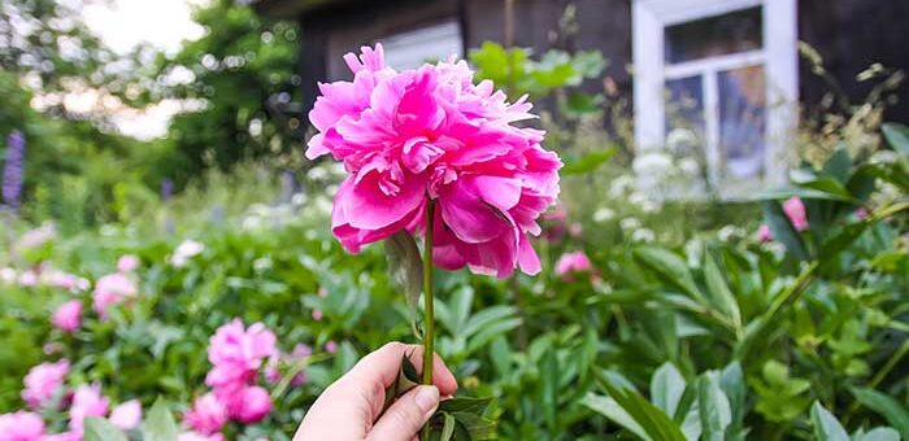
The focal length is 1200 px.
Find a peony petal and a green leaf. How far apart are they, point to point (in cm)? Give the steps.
Peony petal: at (381, 202), depth ≈ 66.3 cm
Green leaf: at (405, 270), depth ≈ 68.5 cm
Difference in the image plane ≈ 4.0 cm
Depth difference = 68.5 - 66.3 = 2.2 cm
Distance = √(difference in the image plane² + depth difference²) = √(4.0² + 2.2²) = 4.6 cm
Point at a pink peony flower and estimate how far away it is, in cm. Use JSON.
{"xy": [434, 162], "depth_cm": 65.7}
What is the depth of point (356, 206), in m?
0.66
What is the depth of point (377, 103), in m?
0.65
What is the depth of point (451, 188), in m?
0.67
